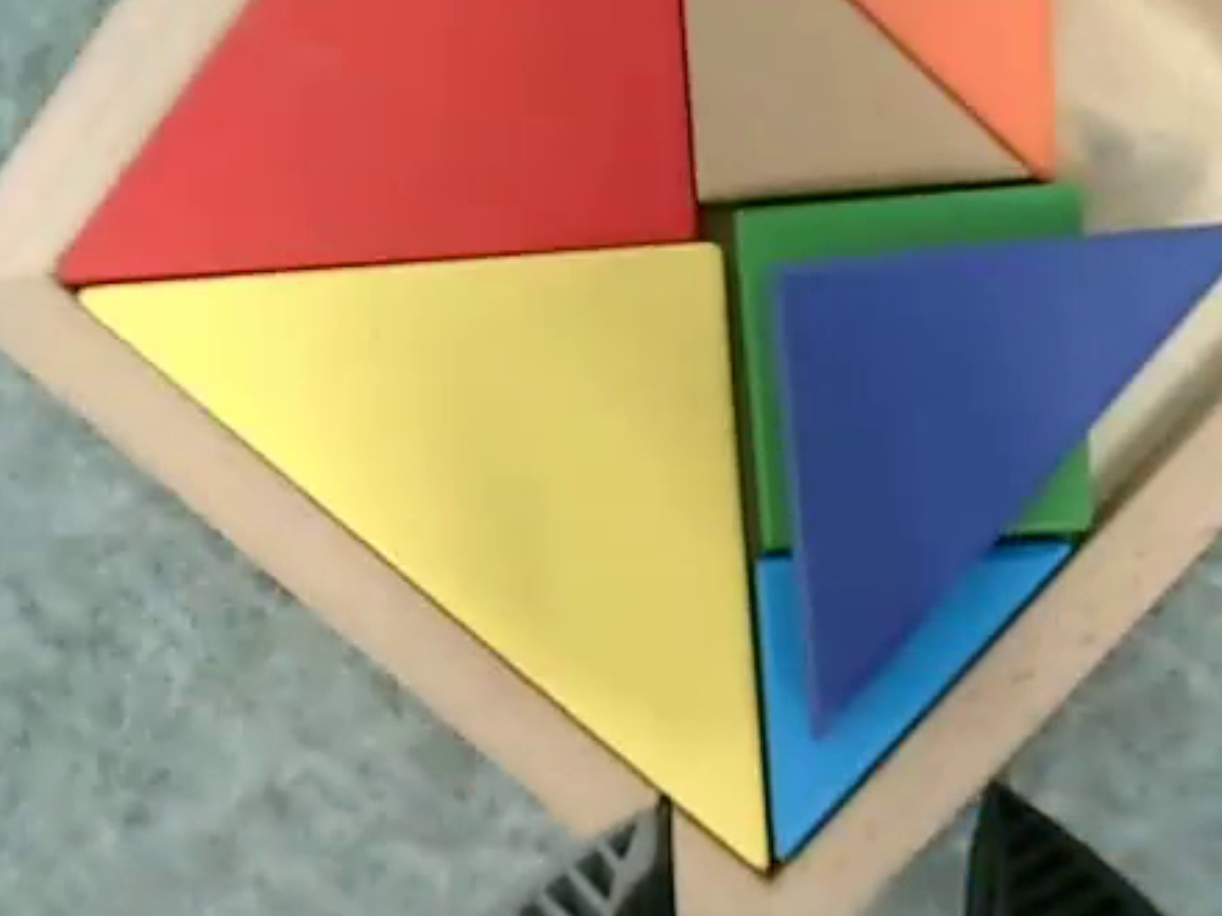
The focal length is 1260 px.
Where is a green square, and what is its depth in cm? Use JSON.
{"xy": [772, 232], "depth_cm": 11.9}
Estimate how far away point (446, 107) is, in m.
0.118
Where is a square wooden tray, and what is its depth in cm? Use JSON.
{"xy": [1209, 474], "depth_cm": 12.5}
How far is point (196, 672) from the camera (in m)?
0.140
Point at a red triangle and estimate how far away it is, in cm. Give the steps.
Position in the image: (402, 126)
Edge pixels: (150, 136), (686, 99)
Apparent size = √((686 − 150)² + (136 − 99)²) = 537 px
Real size ≈ 5.1 cm
Distance from the camera = focal length × real size / apparent size = 1260 × 5.1 / 537 = 12.0 cm
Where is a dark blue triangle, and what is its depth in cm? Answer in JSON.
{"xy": [947, 402], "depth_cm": 11.9}
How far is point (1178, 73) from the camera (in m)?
0.116
